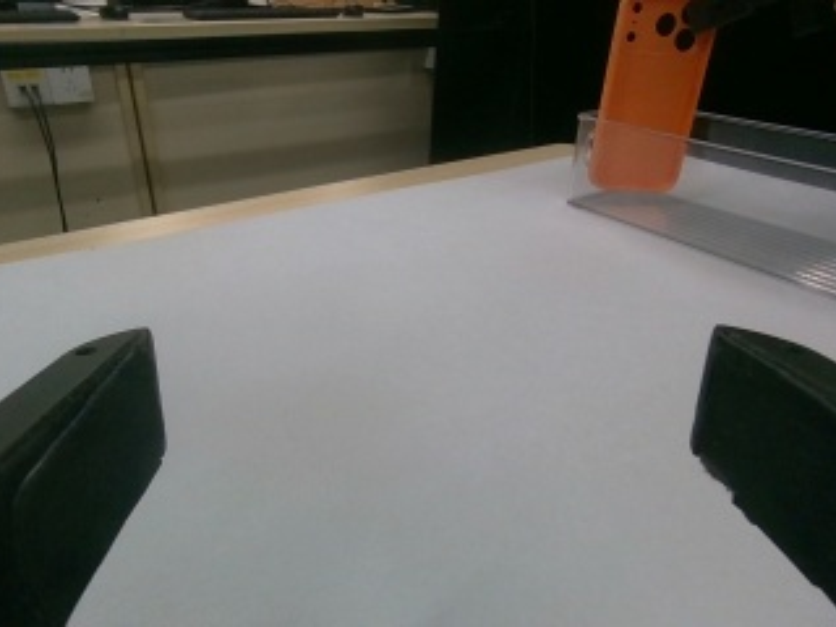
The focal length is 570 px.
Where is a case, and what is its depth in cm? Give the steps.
Position in the image: (646, 100)
Endpoints: (604, 86), (696, 105)
Size in the image = sqrt((696 - 604)**2 + (105 - 86)**2) = 94 px
True size ~ 7.2 cm
Distance = focal length * true size / size in the image = 570 * 7.2 / 94 = 43.7 cm
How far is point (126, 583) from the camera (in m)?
0.177
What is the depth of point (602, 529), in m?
0.197
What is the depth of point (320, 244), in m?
0.402
